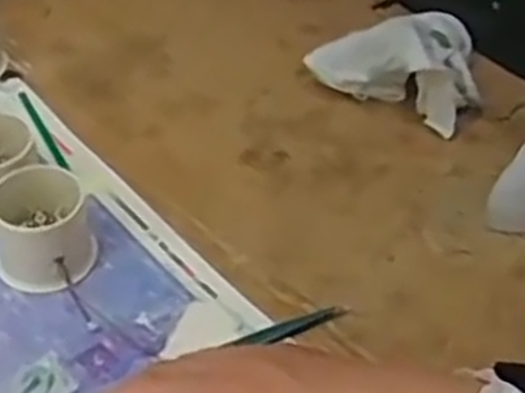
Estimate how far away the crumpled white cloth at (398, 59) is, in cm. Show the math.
Endpoints: (331, 41), (477, 105)
Physical size ≈ 11.6 cm
Size in the image = √((477 - 331)² + (105 - 41)²) = 159 px
Focal length ≈ 910 px
Depth = focal length · physical size / size in the image = 910 · 11.6 / 159 = 66.4 cm
